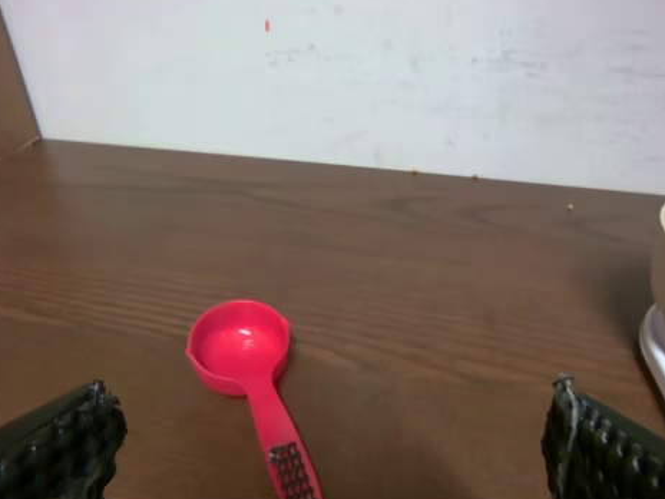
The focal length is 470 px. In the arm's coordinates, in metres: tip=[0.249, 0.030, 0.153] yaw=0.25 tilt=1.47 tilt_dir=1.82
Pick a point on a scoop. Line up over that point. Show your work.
Scoop: at (240, 334)
Going straight down, the gripper lands: below the image
Error right in the image ≈ -0.065 m
Error up in the image ≈ 0.181 m
Image right, in the arm's axes = (cos(yaw), sin(yaw)) = (cos(0.25), sin(0.25)) = (0.969, 0.247)
Image up, in the arm's axes = (-sin(yaw), cos(yaw)) = (-0.247, 0.969)
Move = error right · image right + error up · image up = -0.065 · (0.969, 0.247) + 0.181 · (-0.247, 0.969) = (-0.108, 0.159) m
New position = tip + move = (0.249, 0.030) + (-0.108, 0.159) = (0.141, 0.189) m
Length of the move = √((-0.108)² + 0.159²) = 0.192 m
Lined up before moving (within 0.02 m)? 0.192 ≥ 0.02, so no
